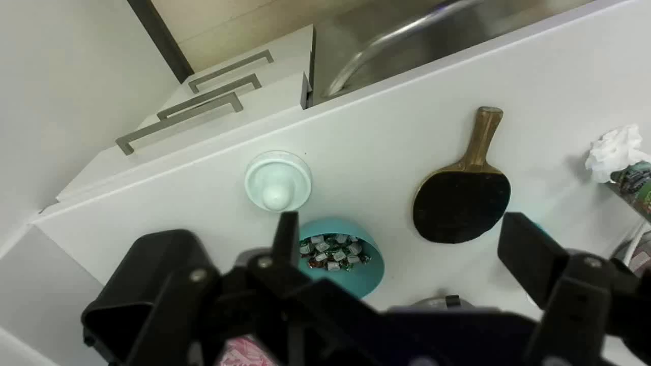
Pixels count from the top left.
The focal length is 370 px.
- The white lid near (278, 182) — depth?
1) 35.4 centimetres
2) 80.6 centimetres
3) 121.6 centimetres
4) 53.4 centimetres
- 4)
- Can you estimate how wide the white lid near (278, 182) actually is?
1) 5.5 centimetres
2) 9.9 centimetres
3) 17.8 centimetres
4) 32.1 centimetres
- 2)
